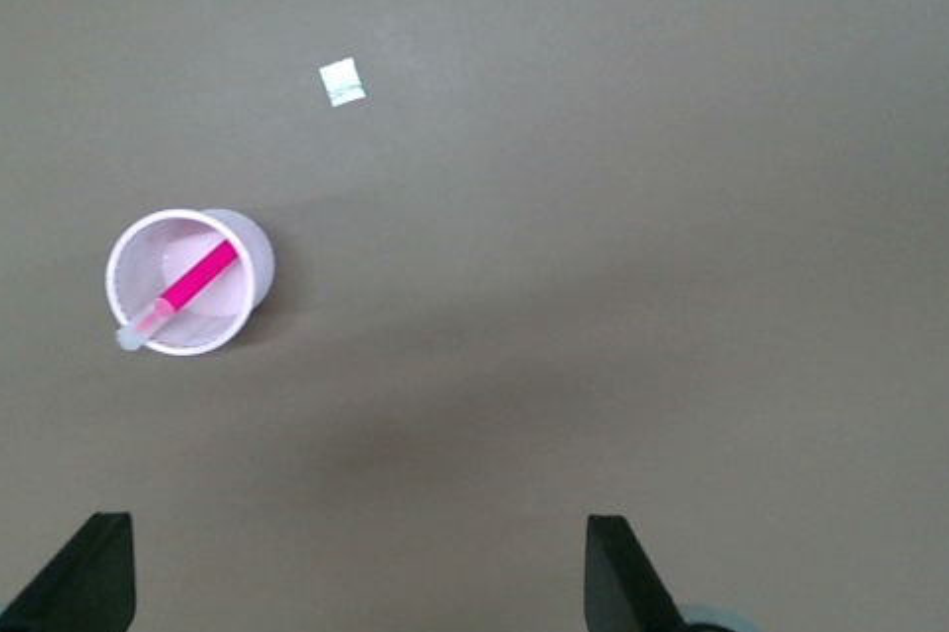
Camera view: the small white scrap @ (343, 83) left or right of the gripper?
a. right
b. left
b
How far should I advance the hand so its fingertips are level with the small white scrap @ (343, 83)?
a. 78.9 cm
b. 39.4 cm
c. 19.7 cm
b
